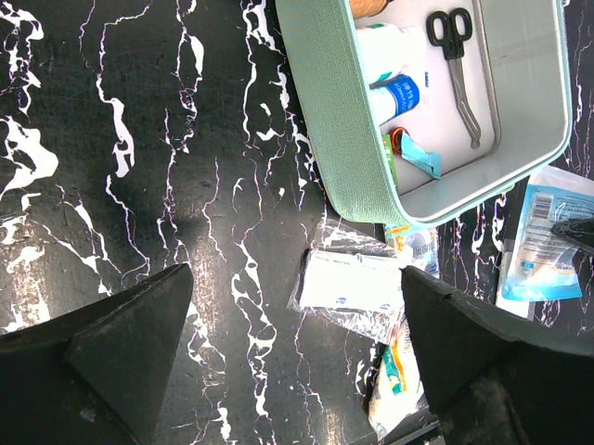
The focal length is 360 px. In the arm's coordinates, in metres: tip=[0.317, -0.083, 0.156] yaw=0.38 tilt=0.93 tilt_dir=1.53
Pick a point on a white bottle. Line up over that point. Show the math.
White bottle: at (388, 48)
Where the gripper would land: (204, 242)
Gap right in the picture ≈ 0.131 m
Gap up in the picture ≈ 0.155 m
Picture right, in the arm's axes = (cos(yaw), sin(yaw)) = (cos(0.38), sin(0.38)) = (0.929, 0.371)
Picture up, in the arm's axes = (-sin(yaw), cos(yaw)) = (-0.371, 0.929)
Move = gap right × picture right + gap up × picture up = 0.131 × (0.929, 0.371) + 0.155 × (-0.371, 0.929) = (0.064, 0.193) m
Target = tip + move = (0.317, -0.083) + (0.064, 0.193) = (0.381, 0.110) m
Distance to move = √(0.064² + 0.193²) = 0.203 m
Already lined up (within 0.02 m)? 0.203 ≥ 0.02, so no
